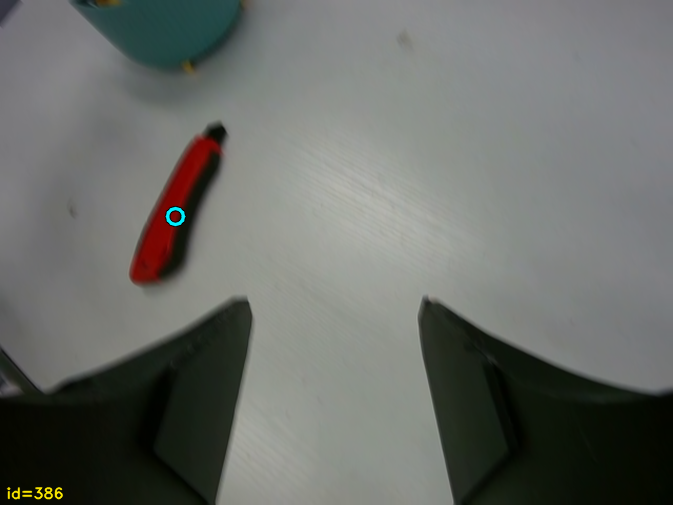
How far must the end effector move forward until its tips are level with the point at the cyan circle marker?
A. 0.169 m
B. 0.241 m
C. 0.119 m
A
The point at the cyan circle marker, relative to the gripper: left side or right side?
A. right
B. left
B
